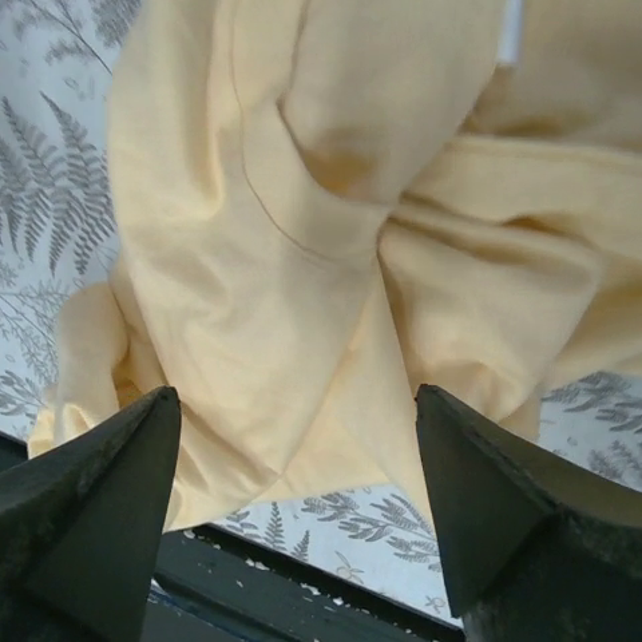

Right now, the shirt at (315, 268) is 0.071 m from the gripper tips.
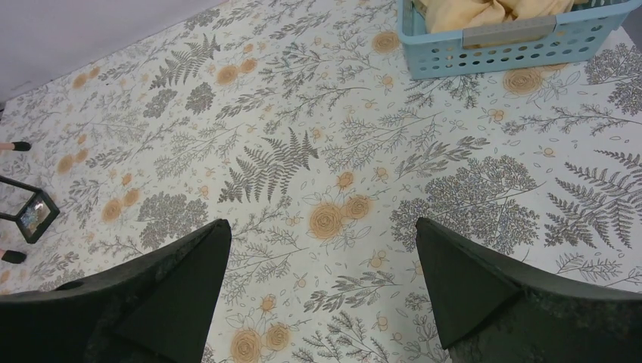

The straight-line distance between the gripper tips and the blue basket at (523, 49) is 0.332 m.
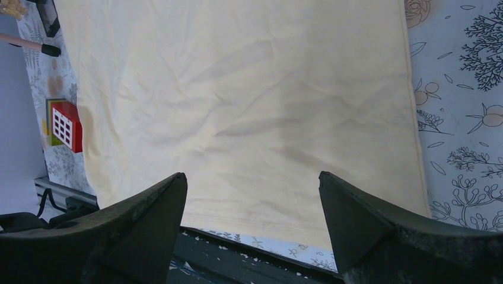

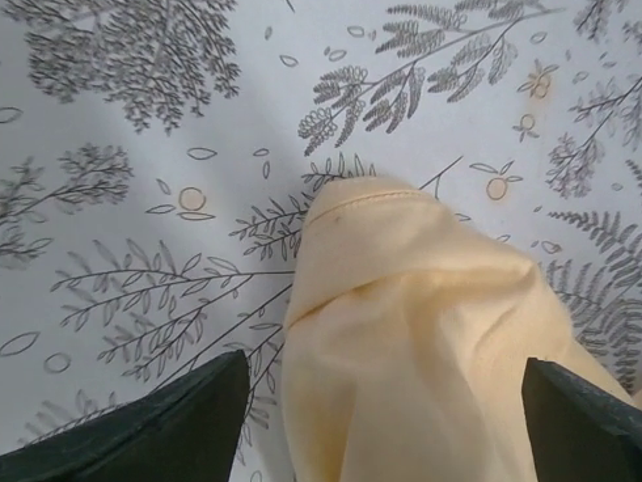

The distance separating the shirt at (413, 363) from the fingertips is 0.015 m.
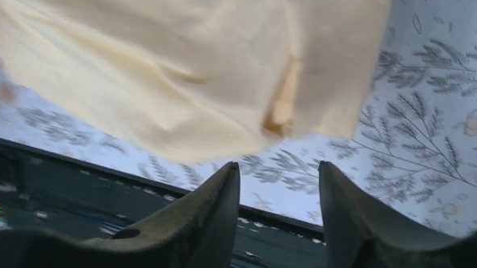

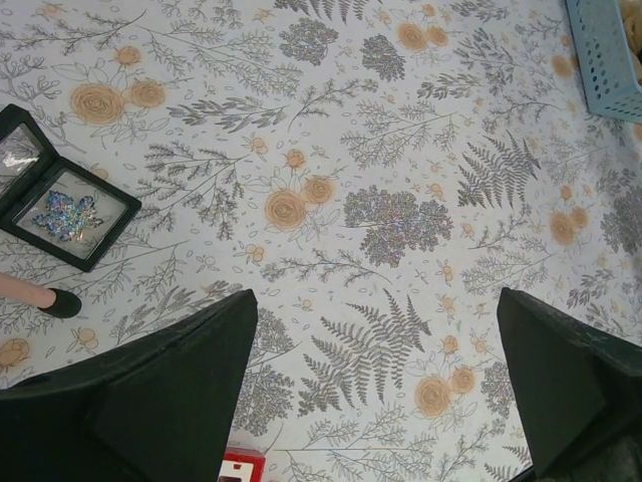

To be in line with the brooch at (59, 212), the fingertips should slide 0.250 m to the left.
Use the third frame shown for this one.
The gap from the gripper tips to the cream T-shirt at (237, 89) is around 0.157 m.
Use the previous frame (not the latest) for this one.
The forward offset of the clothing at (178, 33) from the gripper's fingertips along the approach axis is 0.169 m.
